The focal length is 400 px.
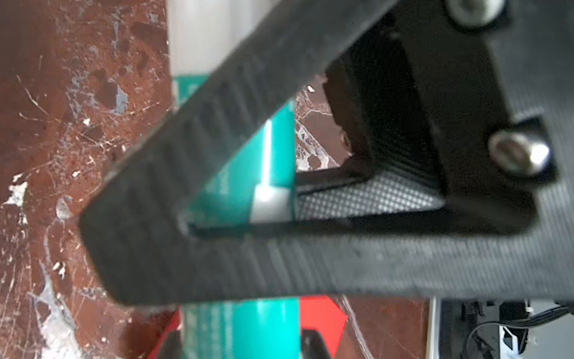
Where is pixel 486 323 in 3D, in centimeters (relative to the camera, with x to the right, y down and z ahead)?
(17.4, 11.6, 39.7)

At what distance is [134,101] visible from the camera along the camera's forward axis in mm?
244

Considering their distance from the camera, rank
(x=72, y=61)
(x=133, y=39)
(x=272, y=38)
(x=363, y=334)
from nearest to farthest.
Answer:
1. (x=272, y=38)
2. (x=72, y=61)
3. (x=133, y=39)
4. (x=363, y=334)

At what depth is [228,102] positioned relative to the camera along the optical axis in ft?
0.184

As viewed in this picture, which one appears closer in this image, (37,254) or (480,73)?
(480,73)

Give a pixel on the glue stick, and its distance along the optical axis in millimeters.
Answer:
(237, 344), 71 millimeters

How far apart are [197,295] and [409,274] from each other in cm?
3.2

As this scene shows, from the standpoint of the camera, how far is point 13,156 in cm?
19.2

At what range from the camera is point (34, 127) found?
0.662 ft

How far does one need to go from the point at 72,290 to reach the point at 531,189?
20.2 centimetres

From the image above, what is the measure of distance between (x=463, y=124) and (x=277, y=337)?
4.5cm

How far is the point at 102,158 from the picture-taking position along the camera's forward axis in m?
0.222

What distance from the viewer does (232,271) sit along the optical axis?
0.062 meters

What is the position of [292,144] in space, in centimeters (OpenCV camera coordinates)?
(0.1, -0.6, 7.1)

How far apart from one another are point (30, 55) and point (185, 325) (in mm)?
207

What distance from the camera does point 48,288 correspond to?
0.625ft

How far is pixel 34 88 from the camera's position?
8.11 inches

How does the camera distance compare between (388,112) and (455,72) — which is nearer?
(455,72)
